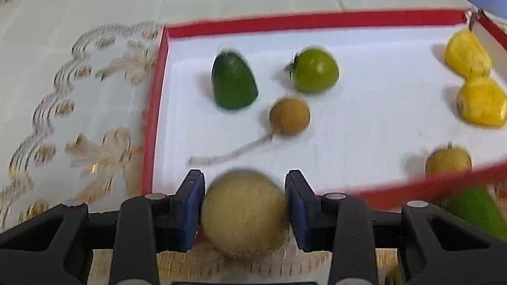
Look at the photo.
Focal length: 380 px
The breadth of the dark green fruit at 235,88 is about 1.2 in.
